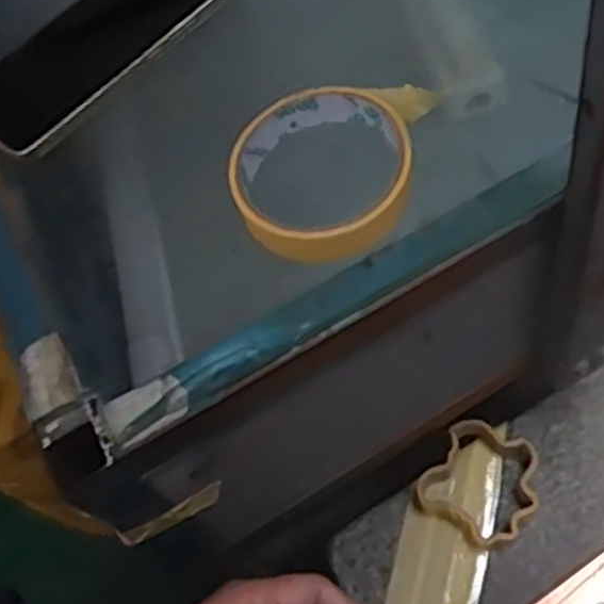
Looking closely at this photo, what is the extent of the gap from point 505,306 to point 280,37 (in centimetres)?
24.8

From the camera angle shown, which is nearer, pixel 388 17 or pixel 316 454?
pixel 316 454

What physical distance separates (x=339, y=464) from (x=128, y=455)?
0.163 meters

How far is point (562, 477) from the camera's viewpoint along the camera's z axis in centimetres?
51.9

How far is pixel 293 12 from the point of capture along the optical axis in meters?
0.511

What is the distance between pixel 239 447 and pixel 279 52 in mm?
279

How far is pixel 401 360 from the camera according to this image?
40.8cm

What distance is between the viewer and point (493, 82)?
55.9 centimetres

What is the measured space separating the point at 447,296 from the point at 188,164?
252mm

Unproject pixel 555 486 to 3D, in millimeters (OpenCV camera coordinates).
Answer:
(170, 122, 518)

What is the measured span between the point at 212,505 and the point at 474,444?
0.206 meters

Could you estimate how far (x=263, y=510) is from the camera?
474mm

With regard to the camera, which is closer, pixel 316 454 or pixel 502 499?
pixel 316 454

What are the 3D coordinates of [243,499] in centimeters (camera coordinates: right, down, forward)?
(-3.0, 10.6, 44.5)

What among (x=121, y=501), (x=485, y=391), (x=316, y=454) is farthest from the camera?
(x=485, y=391)

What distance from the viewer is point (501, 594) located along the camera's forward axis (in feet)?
1.637

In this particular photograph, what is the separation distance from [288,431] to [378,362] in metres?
0.058

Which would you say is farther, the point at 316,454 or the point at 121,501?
the point at 316,454

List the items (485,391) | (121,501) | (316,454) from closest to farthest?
1. (121,501)
2. (316,454)
3. (485,391)

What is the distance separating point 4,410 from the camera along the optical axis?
0.825 metres

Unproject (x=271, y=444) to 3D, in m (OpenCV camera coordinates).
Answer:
(-0.014, 0.071, 0.407)

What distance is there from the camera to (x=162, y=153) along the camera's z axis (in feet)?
1.776

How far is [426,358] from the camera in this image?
42.1 centimetres
